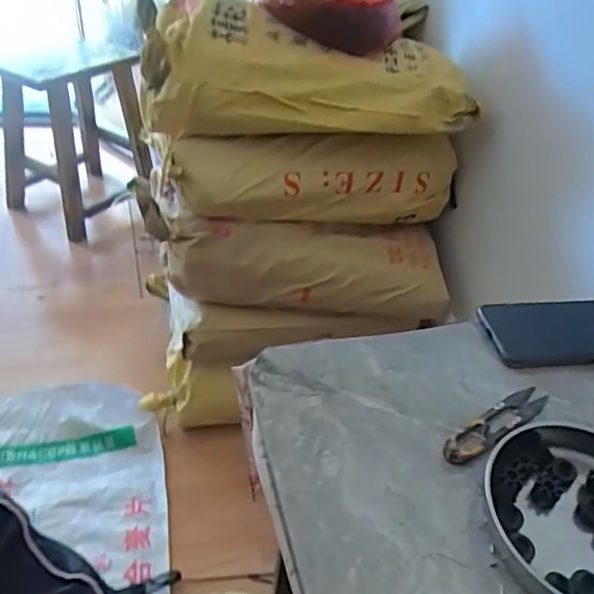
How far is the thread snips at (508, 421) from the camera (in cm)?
46.0
